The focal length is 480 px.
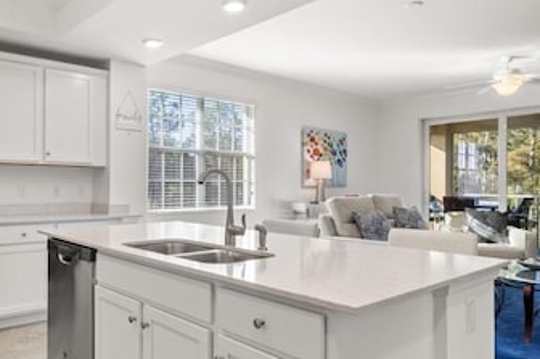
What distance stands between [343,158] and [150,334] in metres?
6.14

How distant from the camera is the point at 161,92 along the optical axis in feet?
17.3

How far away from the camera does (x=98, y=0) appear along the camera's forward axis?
3.10m

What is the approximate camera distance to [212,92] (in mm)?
5814

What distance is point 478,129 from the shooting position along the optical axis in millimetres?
7889

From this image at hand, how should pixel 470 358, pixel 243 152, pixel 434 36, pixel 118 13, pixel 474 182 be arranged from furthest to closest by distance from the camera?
pixel 474 182, pixel 243 152, pixel 434 36, pixel 118 13, pixel 470 358

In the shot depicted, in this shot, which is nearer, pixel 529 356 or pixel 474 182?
pixel 529 356

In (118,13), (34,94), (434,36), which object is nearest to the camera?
(118,13)

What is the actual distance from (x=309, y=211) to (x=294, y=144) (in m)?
0.98

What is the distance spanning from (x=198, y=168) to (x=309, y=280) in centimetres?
423

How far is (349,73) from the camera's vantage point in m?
6.49

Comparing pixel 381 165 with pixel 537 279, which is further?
pixel 381 165

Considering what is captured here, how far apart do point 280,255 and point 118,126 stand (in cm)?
284

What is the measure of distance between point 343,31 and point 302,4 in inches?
64.6

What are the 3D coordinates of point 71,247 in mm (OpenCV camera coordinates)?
(-1060, 360, 2430)

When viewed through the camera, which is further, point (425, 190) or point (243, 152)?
point (425, 190)

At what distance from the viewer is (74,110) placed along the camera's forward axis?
4100mm

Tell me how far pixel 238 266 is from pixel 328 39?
12.1ft

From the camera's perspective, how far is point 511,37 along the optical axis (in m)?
5.17

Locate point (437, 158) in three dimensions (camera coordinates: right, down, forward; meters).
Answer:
(2.54, -0.32, 8.23)

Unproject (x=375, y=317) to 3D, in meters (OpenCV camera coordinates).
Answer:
(0.28, 0.39, 1.44)

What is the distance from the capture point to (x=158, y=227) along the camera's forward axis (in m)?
2.98

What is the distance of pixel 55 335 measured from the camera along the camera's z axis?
2.63 meters
